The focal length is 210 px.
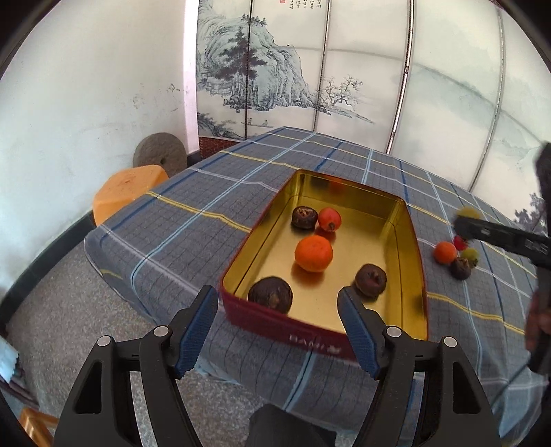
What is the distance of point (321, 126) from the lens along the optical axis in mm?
1115

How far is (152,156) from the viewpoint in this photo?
4.128 feet

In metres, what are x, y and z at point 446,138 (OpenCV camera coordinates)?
(0.785, -0.434, 0.667)

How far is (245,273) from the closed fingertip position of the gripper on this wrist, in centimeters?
8.4

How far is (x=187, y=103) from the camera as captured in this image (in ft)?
4.589

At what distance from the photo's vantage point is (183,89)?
1.304 metres

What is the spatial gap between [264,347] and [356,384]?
3.48 inches

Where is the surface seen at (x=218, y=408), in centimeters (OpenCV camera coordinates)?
(-20.0, 60.6, 51.8)

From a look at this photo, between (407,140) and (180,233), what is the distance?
100.8 cm

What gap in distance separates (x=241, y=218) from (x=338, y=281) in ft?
0.511

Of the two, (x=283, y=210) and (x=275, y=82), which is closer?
(x=283, y=210)

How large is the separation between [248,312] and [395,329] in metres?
0.107

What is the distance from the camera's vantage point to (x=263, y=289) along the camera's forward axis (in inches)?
6.90

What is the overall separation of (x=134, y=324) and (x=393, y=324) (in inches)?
38.06

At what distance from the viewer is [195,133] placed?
156.9 cm

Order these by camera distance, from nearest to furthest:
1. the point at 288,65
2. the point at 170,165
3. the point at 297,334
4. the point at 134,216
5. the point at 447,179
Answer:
1. the point at 297,334
2. the point at 134,216
3. the point at 447,179
4. the point at 288,65
5. the point at 170,165

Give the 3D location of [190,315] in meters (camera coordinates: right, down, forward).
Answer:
(-0.037, 0.035, 0.081)

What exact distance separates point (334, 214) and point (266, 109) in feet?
4.058

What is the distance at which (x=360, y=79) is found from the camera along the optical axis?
0.789 m

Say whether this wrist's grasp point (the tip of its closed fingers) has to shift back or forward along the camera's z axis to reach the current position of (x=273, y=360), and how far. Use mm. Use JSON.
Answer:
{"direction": "forward", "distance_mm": 24}

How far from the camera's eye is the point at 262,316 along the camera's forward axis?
14.4cm

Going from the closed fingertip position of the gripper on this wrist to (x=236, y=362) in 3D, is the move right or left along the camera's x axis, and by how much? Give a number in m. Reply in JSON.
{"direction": "left", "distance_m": 0.034}

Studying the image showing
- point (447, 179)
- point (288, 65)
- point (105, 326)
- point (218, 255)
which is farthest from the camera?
point (288, 65)

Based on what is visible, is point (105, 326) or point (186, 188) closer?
point (186, 188)

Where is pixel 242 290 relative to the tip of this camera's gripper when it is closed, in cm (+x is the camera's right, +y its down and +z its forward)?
(-3.3, 2.2, 7.2)

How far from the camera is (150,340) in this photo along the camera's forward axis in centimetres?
6.2

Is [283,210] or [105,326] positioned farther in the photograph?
[105,326]
